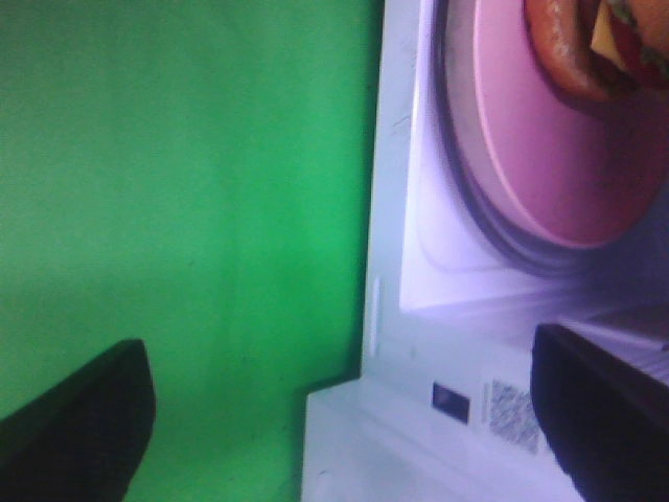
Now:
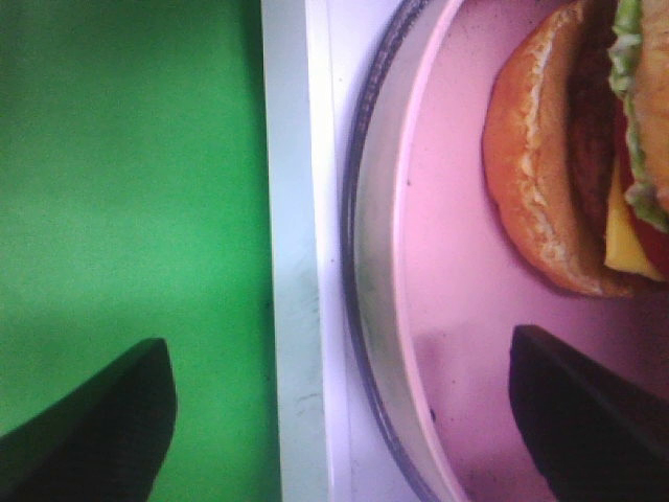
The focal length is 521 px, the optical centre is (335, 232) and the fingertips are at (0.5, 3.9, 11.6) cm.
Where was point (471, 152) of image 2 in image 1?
out of view
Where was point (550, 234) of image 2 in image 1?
[560, 35]
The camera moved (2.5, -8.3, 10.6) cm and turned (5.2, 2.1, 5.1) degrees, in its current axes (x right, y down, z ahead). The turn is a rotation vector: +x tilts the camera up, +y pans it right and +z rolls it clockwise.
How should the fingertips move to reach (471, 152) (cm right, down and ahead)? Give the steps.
Same point in image 1: out of view, so can't triangulate
Depth by eye ≈ 17.5 cm
Right of the camera = (x - centre x) × depth / focal length = (471 - 335) × 17.5 / 521 = 4.6 cm
Down from the camera = (y - centre y) × depth / focal length = (152 - 232) × 17.5 / 521 = -2.7 cm
Offset = (right, down, depth) - fingertips = (4.6, -2.7, 17.5) - (0.5, 3.9, 11.6) = (4.1, -6.6, 5.9) cm
Would closing now pinch that exact spot? no
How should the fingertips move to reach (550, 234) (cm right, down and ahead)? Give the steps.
Same point in image 1: (560, 35)
Lens distortion: small
Corrected for the turn = (560, 35) rotated by (-5.2, -2.1, -5.1) degrees = (516, 72)
Shift in y = 72 - 234 = -162 px
Pixels from centre = 72 - 232 = -160 px
Depth = (focal length × move down - pixels from centre × move ahead) / shift = (521 × (-8.3) - (-160) × 10.6) / (-162) = (-4324.3 - (-1696)) / (-162) = -2628.3 / (-162) = 16.2 cm
Right of the camera = (x - centre x) × depth / focal length = (550 - 335) × 16.2 / 521 = 6.7 cm
Down from the camera = (y - centre y) × depth / focal length = (234 - 232) × 16.2 / 521 = 0.1 cm
Offset = (right, down, depth) - fingertips = (6.7, 0.1, 16.2) - (0.5, 3.9, 11.6) = (6.2, -3.8, 4.6) cm
Would closing now pinch that exact spot? no
